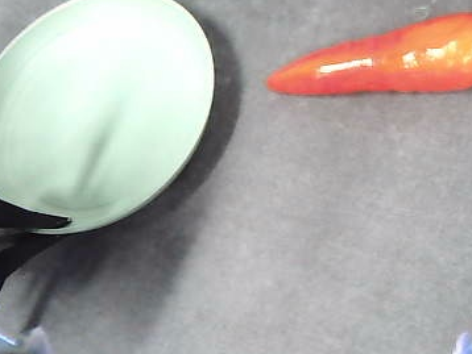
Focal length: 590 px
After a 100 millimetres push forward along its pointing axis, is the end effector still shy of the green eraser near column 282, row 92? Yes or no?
no green eraser visible
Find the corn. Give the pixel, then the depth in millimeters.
not visible
Along the gripper's pointing direction, how far is the fingertip plane from the green plate near column 90, row 107? Measure in millimeters.
339 millimetres
